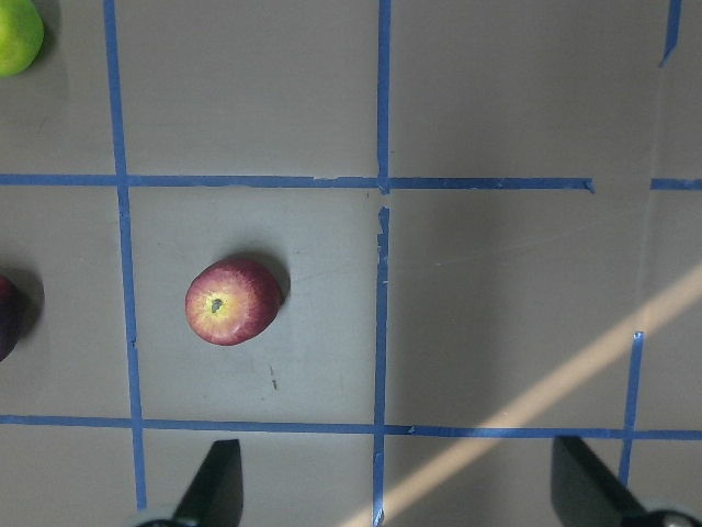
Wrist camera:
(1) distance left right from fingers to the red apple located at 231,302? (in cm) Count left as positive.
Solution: 11.6
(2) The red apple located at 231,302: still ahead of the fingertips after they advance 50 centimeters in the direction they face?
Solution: Nope
